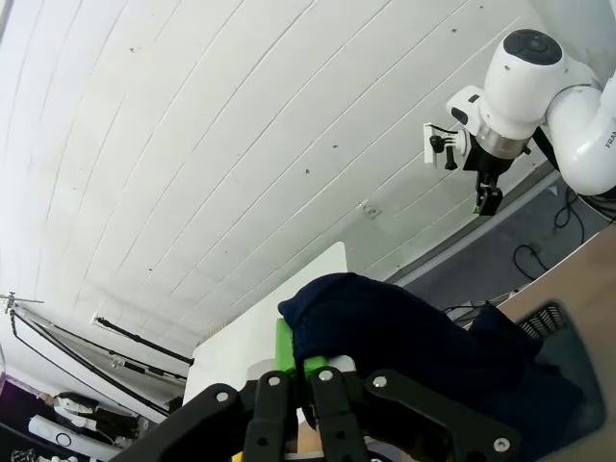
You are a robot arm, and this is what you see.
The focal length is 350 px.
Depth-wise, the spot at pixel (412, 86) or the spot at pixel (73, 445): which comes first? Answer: The spot at pixel (412, 86)
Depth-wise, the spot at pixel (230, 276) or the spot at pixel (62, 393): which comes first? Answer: The spot at pixel (230, 276)
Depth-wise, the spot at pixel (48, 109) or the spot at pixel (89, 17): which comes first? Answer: The spot at pixel (89, 17)
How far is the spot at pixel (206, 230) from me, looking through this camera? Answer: 181 cm
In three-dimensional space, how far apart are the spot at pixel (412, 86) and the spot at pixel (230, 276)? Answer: 147 cm
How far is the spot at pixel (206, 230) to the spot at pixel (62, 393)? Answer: 542 cm
